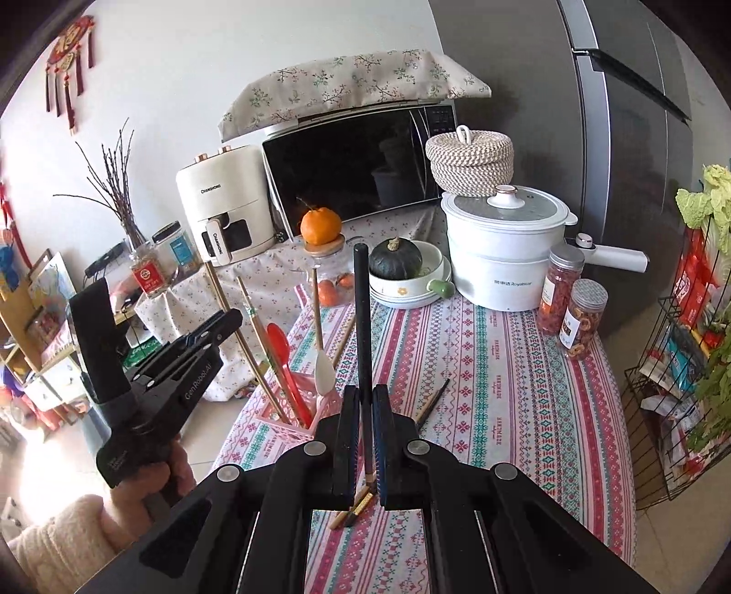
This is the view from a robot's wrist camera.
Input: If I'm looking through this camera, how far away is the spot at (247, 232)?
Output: 24.9 in
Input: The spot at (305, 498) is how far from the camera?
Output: 2.3 in
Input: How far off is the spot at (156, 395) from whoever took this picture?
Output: 5.3 in
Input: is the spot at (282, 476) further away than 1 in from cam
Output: yes
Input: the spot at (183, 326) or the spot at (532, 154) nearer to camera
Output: the spot at (532, 154)
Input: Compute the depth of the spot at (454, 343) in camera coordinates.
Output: 17.5 in
